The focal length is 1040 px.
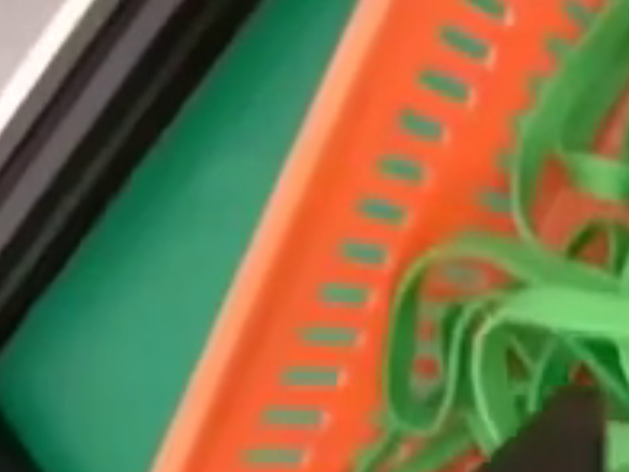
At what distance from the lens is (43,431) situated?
0.852 feet

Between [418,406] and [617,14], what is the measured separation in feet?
0.24

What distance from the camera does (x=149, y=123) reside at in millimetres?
245

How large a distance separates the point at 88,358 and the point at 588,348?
13.9 centimetres

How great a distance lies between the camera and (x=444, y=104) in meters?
0.17

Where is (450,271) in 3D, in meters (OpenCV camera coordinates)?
(0.023, 0.006, 0.172)

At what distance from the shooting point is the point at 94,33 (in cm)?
24.2

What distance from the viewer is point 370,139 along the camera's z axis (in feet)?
0.53

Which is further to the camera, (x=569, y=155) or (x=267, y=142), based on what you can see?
(x=267, y=142)

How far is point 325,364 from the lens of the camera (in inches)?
6.88

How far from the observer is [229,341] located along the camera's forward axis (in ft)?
0.53

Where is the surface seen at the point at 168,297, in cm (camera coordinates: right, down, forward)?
(-3.1, 1.4, 24.4)

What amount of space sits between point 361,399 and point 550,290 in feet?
0.14

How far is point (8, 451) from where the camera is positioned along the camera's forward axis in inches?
10.18

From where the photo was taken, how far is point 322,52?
0.742ft

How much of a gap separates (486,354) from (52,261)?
131mm

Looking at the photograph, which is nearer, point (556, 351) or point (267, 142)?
point (556, 351)

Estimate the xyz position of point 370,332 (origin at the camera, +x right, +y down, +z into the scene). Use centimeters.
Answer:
(1.0, 1.6, 17.6)

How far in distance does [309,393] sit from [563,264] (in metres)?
0.05

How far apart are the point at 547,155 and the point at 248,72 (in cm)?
8.9
